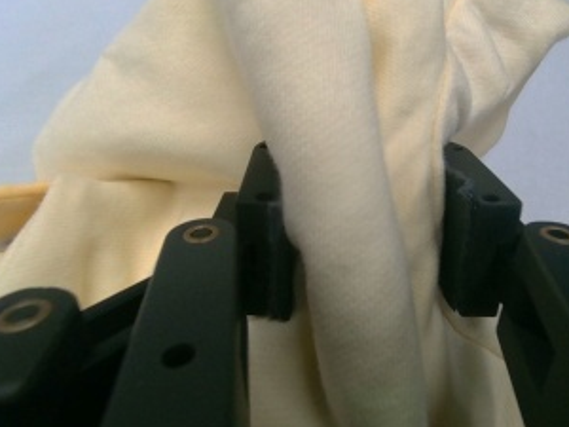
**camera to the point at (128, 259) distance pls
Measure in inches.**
4.8 in.

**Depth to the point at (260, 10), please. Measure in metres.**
0.077 m.

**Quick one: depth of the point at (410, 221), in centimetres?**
8.7 cm.

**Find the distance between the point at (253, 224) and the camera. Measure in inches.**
3.3 in.

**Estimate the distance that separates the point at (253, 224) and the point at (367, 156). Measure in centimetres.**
2.6 cm.

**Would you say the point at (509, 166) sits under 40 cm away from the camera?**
Yes.

